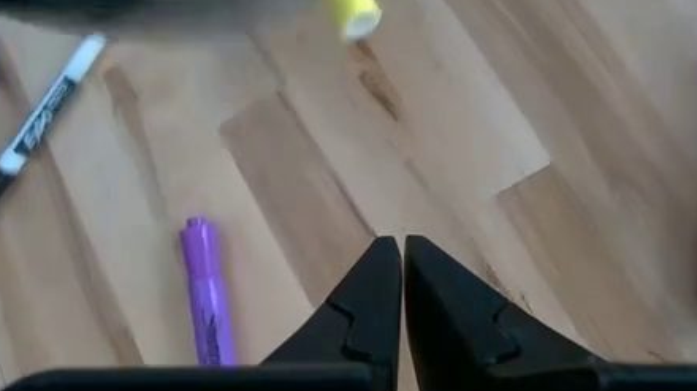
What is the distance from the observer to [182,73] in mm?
271

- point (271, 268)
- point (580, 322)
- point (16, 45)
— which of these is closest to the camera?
point (580, 322)

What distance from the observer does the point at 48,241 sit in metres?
0.27

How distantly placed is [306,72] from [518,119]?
0.352ft

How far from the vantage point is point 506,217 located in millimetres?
237

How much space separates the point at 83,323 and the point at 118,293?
2.4cm

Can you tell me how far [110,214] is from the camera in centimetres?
27.0

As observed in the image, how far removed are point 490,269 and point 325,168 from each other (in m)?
0.09

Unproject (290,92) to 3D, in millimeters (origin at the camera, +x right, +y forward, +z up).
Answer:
(-29, 260, 53)

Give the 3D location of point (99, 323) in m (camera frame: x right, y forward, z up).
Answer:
(-0.127, 0.265, -0.065)

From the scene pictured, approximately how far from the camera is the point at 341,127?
254mm

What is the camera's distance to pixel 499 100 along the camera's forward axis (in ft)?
0.80

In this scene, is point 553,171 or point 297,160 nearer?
point 553,171

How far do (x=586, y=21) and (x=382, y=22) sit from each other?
0.10 metres

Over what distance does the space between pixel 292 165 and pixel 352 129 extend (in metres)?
0.04

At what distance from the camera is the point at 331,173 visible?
252 mm

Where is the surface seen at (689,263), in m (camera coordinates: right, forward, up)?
(0.149, 0.222, -0.030)

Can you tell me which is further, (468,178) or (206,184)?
(206,184)

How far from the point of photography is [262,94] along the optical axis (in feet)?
0.86

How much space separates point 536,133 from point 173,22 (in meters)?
0.20

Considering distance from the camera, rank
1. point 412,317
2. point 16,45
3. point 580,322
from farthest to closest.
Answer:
point 16,45, point 580,322, point 412,317

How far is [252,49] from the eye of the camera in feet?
0.87

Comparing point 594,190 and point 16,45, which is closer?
point 594,190
